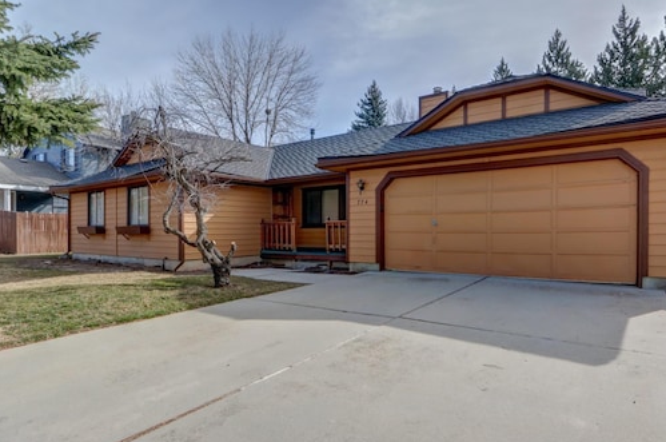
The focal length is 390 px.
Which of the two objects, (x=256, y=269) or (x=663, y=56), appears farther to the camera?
(x=663, y=56)

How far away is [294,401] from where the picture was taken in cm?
257

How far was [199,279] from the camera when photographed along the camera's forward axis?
26.8ft

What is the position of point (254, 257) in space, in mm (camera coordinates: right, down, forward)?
(-2339, 1112, 11781)

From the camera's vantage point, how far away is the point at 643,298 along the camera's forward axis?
5.24 m

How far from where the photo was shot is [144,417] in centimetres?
246

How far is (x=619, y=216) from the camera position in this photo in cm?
630

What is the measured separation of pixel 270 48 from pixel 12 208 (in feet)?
52.3

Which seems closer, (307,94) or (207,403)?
(207,403)

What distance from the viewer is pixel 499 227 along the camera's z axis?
7.48 meters

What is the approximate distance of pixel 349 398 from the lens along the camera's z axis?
2575 mm

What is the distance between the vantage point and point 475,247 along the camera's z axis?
774 cm

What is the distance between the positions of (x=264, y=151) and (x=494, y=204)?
920 cm

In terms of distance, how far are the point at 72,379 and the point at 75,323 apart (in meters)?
1.95

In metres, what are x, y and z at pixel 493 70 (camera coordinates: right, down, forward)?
(11.64, -10.84, 27.78)

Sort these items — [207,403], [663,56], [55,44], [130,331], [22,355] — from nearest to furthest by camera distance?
[207,403], [22,355], [130,331], [55,44], [663,56]

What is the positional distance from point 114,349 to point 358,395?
2.64 m

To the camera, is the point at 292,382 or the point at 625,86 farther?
the point at 625,86

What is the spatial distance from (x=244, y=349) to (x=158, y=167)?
7964 millimetres

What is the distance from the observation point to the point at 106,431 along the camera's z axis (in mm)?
2307

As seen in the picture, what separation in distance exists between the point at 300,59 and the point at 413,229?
18706 millimetres

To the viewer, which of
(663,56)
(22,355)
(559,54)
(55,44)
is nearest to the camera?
(22,355)

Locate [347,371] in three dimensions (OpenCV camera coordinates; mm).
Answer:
(123, 1211, 3031)
